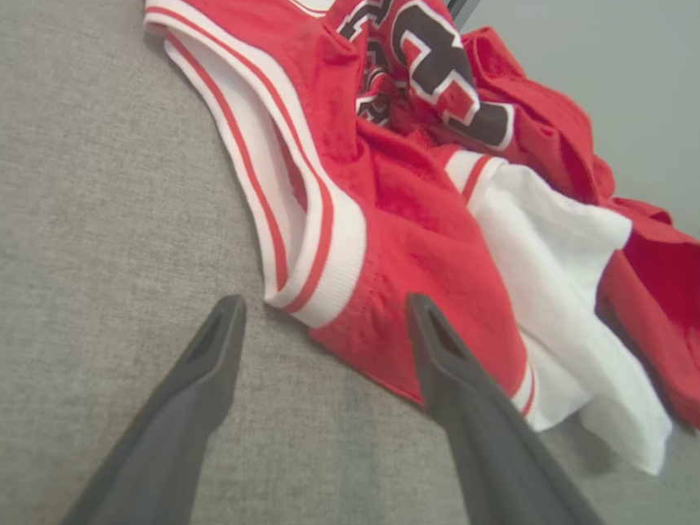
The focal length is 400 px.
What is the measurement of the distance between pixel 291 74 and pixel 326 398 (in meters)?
0.122

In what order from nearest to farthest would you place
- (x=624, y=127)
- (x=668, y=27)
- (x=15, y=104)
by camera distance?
1. (x=15, y=104)
2. (x=668, y=27)
3. (x=624, y=127)

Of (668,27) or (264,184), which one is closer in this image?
(264,184)

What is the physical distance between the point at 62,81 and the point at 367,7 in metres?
0.126

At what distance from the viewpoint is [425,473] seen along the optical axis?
0.118 meters

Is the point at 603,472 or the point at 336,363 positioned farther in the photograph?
the point at 603,472

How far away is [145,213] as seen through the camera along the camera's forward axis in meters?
0.122

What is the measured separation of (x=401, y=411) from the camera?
12.4cm

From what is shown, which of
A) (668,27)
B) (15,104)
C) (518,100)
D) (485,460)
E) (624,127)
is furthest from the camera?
(624,127)

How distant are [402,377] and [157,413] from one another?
7.5 centimetres

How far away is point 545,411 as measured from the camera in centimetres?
13.8

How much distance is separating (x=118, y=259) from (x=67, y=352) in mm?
29

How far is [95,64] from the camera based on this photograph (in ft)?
0.490

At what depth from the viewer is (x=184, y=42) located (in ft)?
0.538

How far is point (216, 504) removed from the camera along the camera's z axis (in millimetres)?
89

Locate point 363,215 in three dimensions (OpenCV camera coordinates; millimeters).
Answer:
(4, -14, 124)

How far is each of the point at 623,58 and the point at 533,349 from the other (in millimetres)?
750

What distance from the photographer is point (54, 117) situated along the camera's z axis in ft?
0.416

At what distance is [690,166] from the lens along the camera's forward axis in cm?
86.3

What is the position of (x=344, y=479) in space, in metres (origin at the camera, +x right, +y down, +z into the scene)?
(-0.002, 0.059, 0.106)

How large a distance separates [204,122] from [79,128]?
44 mm

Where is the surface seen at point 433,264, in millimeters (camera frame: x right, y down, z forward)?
(26, 1, 126)
